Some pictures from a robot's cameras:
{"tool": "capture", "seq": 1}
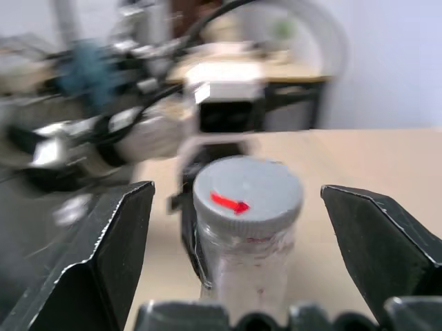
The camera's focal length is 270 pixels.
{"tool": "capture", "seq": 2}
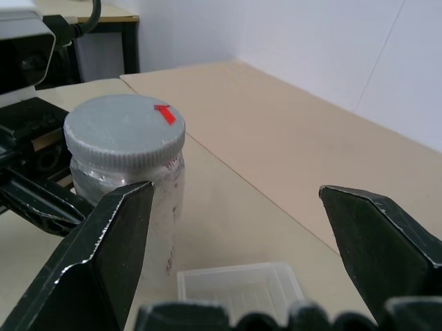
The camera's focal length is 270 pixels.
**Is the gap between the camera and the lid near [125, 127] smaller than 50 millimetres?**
no

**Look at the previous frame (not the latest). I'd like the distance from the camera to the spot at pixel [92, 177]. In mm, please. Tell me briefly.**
It's roughly 310 millimetres from the lens.

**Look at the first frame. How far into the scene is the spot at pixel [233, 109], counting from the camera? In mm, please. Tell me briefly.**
About 185 millimetres from the camera.

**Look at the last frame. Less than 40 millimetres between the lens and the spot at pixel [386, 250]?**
no

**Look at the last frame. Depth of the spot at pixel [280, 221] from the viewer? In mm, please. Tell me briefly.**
The depth is 328 millimetres.

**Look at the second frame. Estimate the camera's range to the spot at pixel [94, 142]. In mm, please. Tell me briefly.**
It's roughly 105 millimetres from the lens.

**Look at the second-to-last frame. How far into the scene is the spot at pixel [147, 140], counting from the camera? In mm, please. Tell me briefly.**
Maybe 284 millimetres.

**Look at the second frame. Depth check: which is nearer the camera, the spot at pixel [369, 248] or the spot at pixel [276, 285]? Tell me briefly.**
The spot at pixel [369, 248] is the nearer one.

